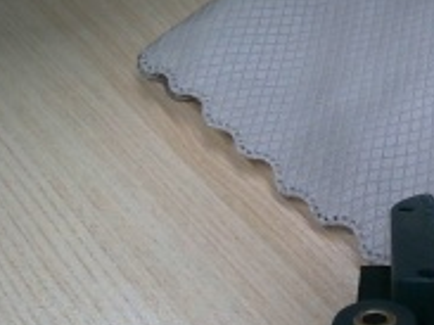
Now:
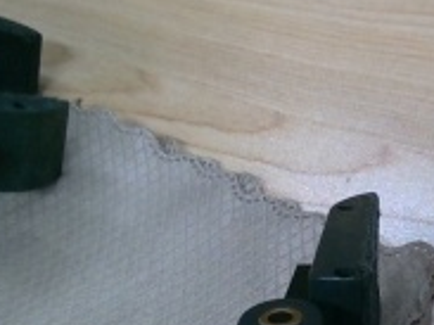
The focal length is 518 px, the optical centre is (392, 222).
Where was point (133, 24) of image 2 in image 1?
out of view
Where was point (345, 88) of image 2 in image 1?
out of view
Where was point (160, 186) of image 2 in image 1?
out of view
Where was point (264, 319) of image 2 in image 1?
on the gripper
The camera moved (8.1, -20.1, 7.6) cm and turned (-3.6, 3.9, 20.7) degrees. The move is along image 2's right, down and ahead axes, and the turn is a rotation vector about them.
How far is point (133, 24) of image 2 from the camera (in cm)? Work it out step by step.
Match in image 1: out of view, so can't triangulate
Depth ≈ 17.0 cm
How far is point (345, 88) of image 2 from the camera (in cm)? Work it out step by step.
Match in image 1: out of view, so can't triangulate
Depth ≈ 14.5 cm
